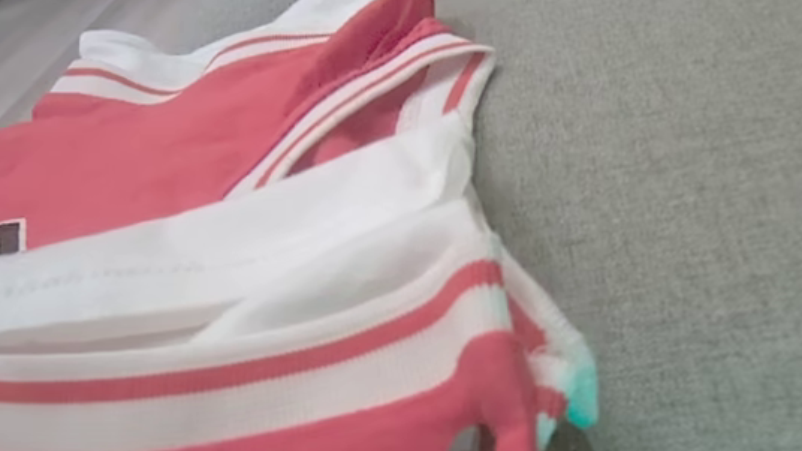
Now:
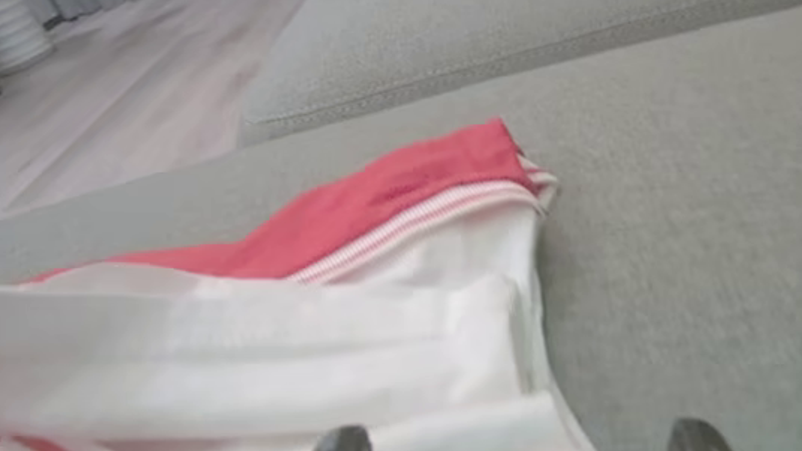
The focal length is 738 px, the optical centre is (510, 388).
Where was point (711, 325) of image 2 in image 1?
[707, 296]
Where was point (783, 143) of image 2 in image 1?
[793, 52]
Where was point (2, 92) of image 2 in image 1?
out of view
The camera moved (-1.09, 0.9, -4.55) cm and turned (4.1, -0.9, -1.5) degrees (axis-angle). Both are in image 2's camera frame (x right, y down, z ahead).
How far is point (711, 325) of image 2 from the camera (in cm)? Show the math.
Match in image 1: (707, 296)
Lens distortion: small
Corrected for the turn = (707, 296) rotated by (-4.1, 0.9, 1.5) degrees = (720, 354)
Disparity in y = 354 - 325 = 29 px
Pixels from centre = 354 - 388 = -34 px
Depth = (focal length * move down - pixels from centre * move ahead) / disparity = (738 * 0.9 - (-34) * (-4.55)) / 29 = (664.2 - 154.7) / 29 = 509.5 / 29 = 17.6 cm
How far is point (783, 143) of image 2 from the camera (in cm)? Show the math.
Match in image 1: (793, 52)
Lens distortion: small
Corrected for the turn = (793, 52) rotated by (-4.1, 0.9, 1.5) degrees = (806, 119)
Disparity in y = 119 - 143 = -24 px
Pixels from centre = 119 - 388 = -269 px
Depth = (focal length * move down - pixels from centre * move ahead) / disparity = (738 * 0.9 - (-269) * (-4.55)) / (-24) = (664.2 - 1223.95) / (-24) = -559.75 / (-24) = 23.3 cm
